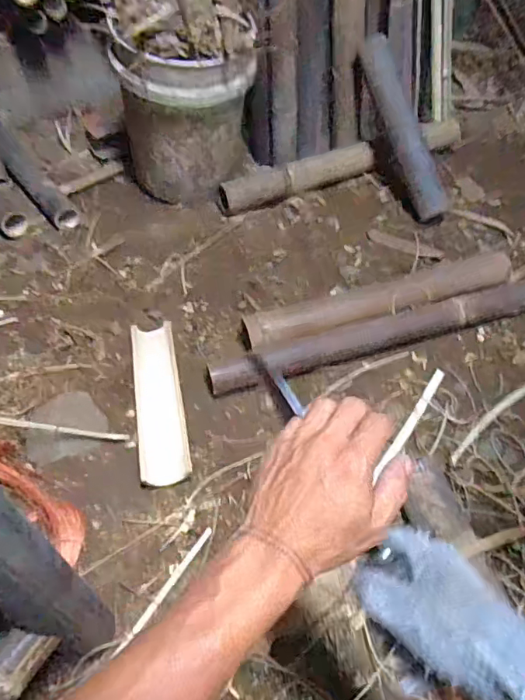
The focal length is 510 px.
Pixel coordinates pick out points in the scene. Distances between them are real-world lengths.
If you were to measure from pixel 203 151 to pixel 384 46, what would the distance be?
20.03 inches

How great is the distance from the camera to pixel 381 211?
126.0 cm

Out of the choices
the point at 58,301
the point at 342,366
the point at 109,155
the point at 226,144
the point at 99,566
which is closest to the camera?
the point at 99,566

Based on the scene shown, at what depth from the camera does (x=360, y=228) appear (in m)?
1.239

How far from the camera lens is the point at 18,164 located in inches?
51.48

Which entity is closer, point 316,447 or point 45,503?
point 316,447

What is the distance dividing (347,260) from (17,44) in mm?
1051

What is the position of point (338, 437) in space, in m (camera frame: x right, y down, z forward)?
(0.051, 0.059, 0.347)

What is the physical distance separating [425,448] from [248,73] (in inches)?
33.04

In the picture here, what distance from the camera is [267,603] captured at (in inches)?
11.76

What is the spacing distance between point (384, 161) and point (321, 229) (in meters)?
0.271

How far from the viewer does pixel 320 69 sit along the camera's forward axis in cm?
123.2

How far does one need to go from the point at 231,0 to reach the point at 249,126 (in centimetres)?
29.8

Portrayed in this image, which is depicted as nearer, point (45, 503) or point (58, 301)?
point (45, 503)

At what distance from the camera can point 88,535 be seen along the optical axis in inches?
29.44

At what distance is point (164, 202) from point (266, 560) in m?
1.090

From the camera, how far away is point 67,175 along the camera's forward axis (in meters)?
1.342

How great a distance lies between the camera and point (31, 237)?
117.7 centimetres

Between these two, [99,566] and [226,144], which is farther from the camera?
[226,144]

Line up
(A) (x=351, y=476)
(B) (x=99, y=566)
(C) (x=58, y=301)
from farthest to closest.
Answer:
(C) (x=58, y=301) → (B) (x=99, y=566) → (A) (x=351, y=476)

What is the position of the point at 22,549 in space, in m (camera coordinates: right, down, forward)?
(-0.204, 0.170, 0.437)

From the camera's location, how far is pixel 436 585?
35.0 centimetres

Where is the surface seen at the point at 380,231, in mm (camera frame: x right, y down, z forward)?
(279, -281, 1218)
